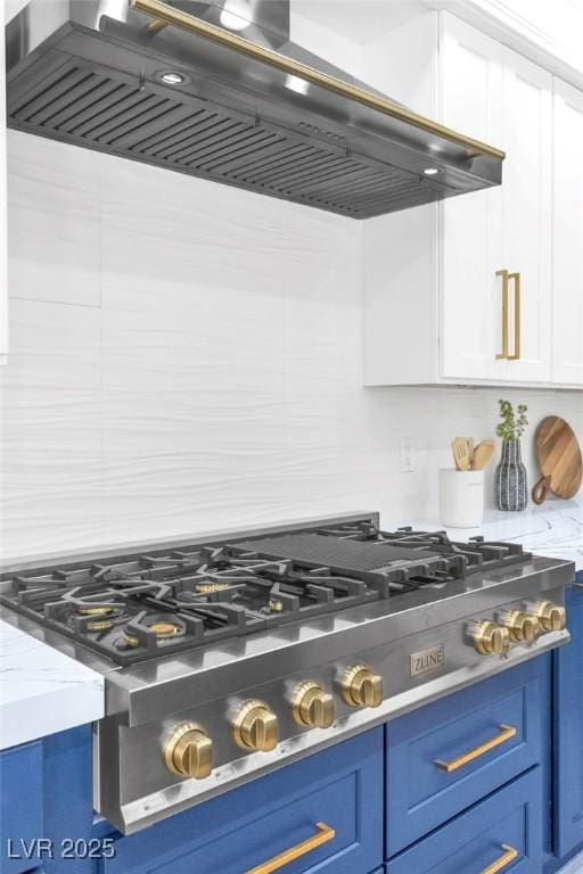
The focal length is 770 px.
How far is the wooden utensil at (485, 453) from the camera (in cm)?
231.4
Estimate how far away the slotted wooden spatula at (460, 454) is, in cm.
229.7
